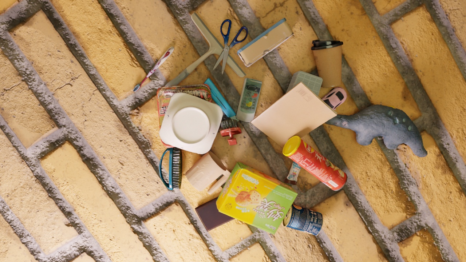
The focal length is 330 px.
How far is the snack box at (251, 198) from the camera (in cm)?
105.5
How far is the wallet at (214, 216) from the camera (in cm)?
110.3
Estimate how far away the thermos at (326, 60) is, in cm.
100.8
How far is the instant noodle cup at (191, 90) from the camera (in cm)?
102.5
